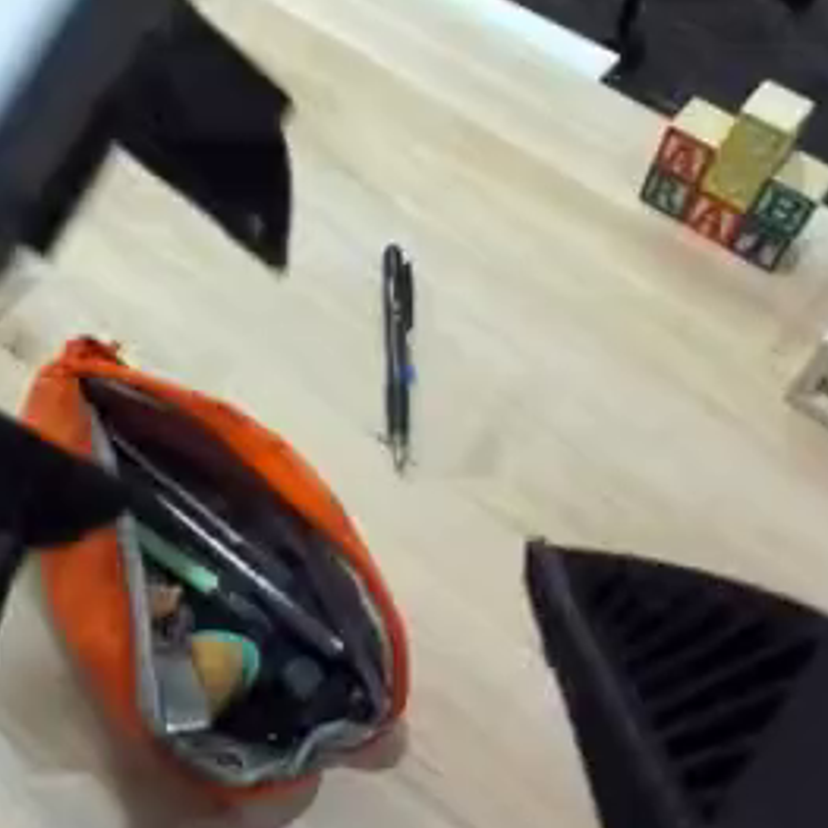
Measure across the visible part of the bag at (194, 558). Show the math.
True size ≈ 12.5 cm
Endpoints: (62, 632), (326, 485)
Apparent size = sqrt((326 - 62)^2 + (632 - 485)^2) = 302 px
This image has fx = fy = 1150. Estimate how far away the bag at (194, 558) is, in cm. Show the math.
Distance = focal length * true size / apparent size = 1150 * 12.5 / 302 = 47.6 cm
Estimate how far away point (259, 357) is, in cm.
62.1
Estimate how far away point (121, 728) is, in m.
0.514
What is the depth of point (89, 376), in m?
0.498
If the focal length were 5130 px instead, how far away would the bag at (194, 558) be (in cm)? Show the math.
Distance = focal length * true size / apparent size = 5130 * 12.5 / 302 = 212.3 cm
